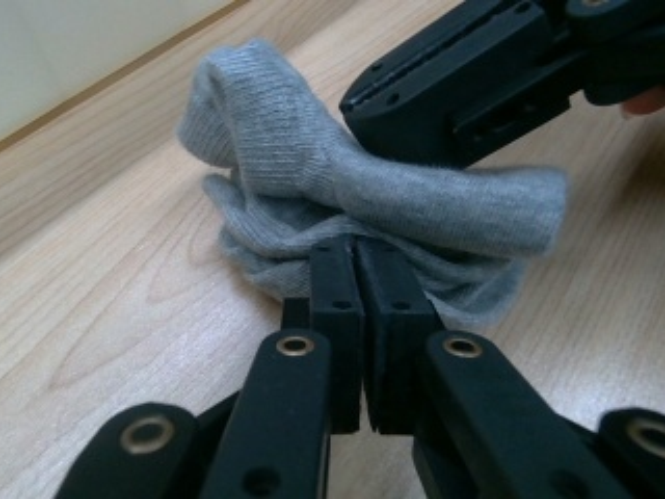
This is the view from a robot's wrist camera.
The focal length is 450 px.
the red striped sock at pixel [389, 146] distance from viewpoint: not in this picture
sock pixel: [283, 134]
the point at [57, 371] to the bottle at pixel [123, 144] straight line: bottle not visible
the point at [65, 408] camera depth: 4.1 inches
